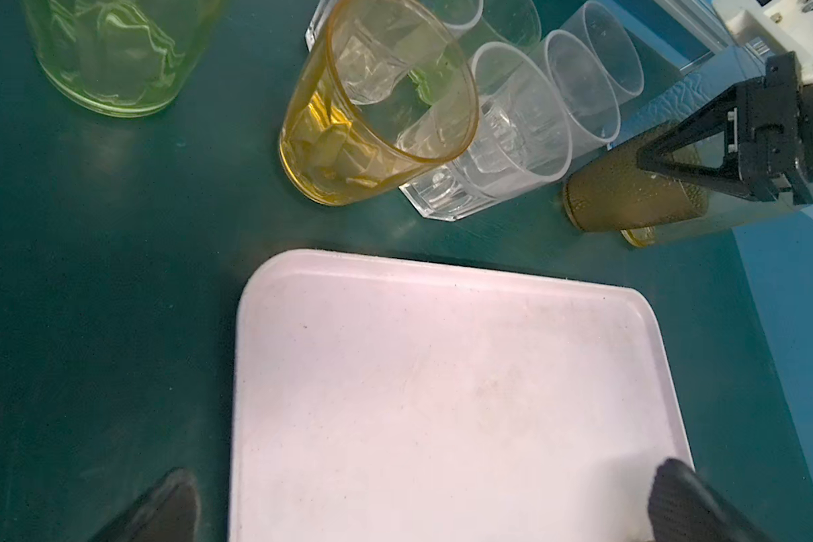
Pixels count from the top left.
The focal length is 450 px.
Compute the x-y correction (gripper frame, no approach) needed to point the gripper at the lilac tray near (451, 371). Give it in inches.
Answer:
0.6 inches to the right and 4.7 inches down
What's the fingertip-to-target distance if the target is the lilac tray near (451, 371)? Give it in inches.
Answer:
roughly 7.4 inches
